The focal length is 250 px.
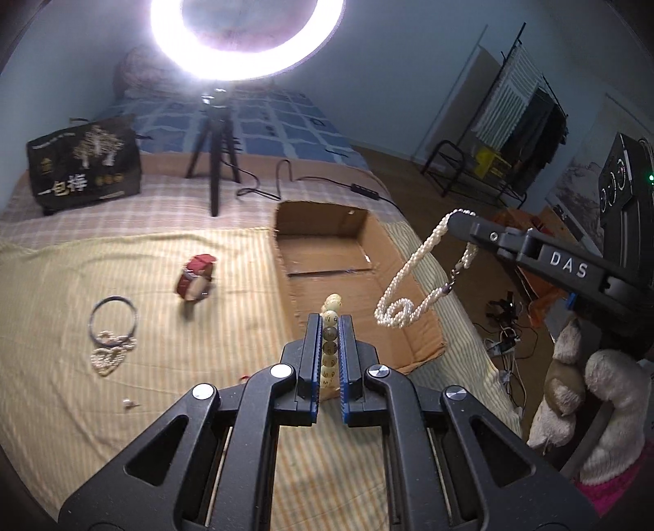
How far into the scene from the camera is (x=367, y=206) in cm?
55.0

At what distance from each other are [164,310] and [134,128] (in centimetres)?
64.3

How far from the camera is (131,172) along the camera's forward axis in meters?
0.310

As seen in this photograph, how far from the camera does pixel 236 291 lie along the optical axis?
0.992 feet

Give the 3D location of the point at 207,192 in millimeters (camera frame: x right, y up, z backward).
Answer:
(-219, 118, -409)

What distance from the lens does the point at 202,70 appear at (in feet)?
0.797

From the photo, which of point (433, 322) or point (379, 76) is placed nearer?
point (433, 322)

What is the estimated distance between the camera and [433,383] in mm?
296

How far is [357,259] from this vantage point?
0.407m

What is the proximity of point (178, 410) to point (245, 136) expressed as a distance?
2.430 feet

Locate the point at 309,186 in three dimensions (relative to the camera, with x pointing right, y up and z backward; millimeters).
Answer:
(-40, 154, -527)

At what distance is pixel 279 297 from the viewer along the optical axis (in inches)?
12.44

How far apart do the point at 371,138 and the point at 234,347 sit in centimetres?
193.9

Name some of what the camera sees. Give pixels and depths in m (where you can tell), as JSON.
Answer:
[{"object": "bead bracelet", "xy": [330, 327]}, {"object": "cardboard box", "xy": [327, 262], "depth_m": 0.380}, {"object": "dangling pearl necklace", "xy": [409, 294]}]

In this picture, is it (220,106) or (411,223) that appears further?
(411,223)

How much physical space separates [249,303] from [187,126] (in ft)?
2.047

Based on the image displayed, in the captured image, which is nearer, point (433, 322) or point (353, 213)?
point (433, 322)

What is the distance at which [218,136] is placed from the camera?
33.1 cm
